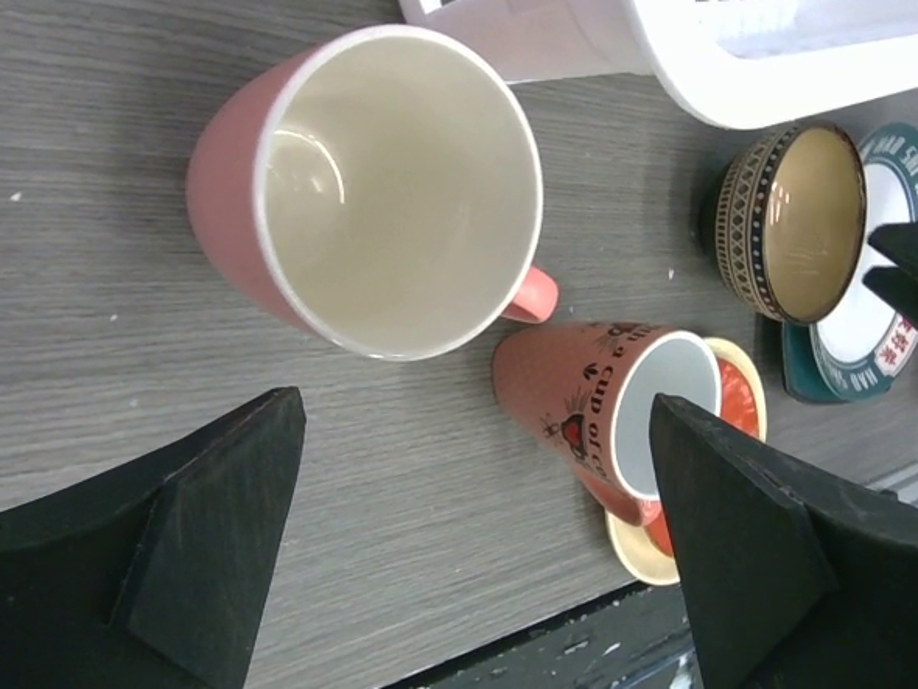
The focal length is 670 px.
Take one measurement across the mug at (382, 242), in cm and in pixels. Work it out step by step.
True size ~ 7.6 cm
Opposite edges: (319, 47), (420, 358)
Apparent size = sqrt((420 - 319)**2 + (358 - 47)**2) = 327 px
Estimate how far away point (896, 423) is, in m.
0.62
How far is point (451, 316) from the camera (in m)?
0.19
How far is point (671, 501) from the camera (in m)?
0.13
